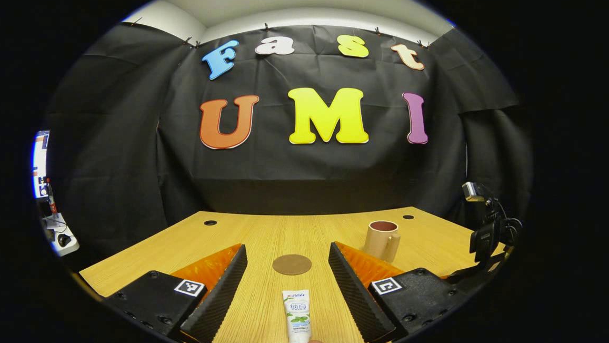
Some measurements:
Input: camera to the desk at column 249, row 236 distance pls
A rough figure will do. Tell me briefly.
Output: Measured from the camera, the desk at column 249, row 236 is 18 inches away.
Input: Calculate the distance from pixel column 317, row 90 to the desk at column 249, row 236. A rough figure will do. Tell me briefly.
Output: From pixel column 317, row 90 to the desk at column 249, row 236 it is 28 inches.
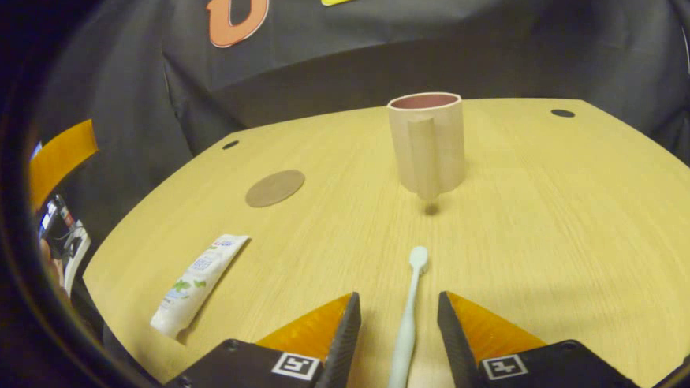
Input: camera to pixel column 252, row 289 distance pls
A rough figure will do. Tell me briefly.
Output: Measured from the camera, pixel column 252, row 289 is 8 inches away.
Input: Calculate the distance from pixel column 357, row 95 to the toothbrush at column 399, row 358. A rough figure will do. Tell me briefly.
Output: From pixel column 357, row 95 to the toothbrush at column 399, row 358 it is 26 inches.
